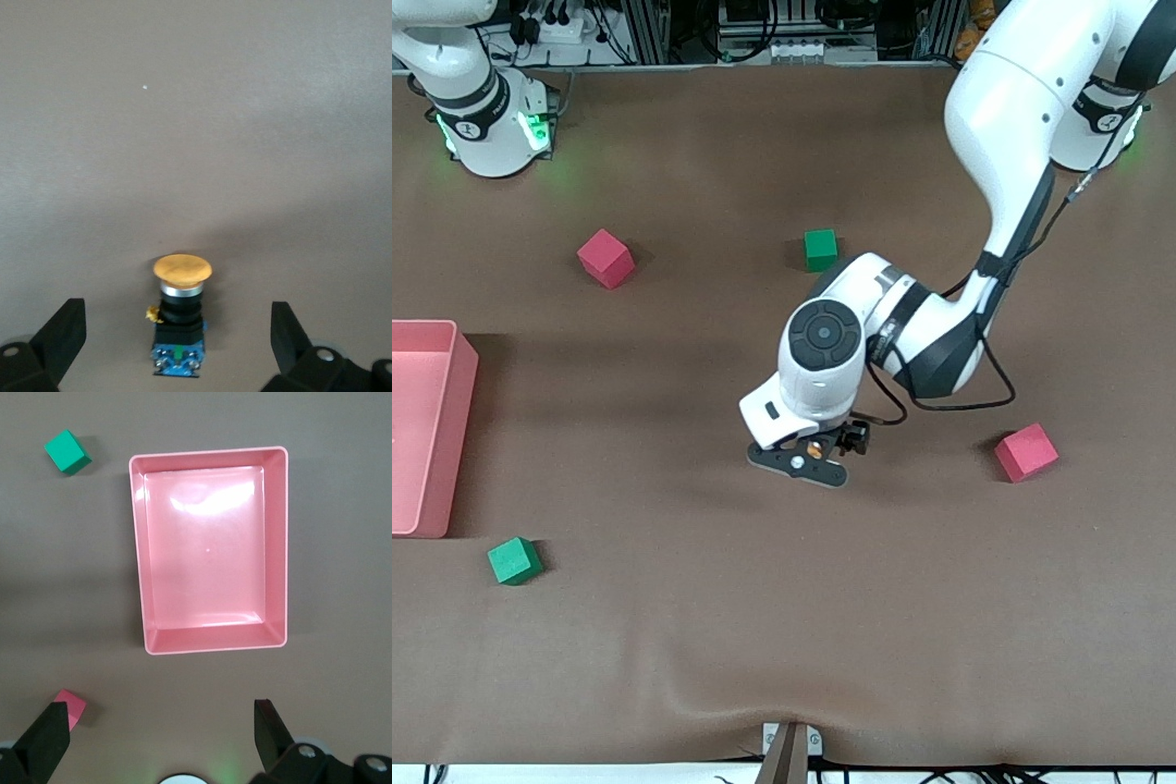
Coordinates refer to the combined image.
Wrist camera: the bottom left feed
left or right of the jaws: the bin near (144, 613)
Left.
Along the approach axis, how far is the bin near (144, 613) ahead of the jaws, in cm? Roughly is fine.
37 cm.
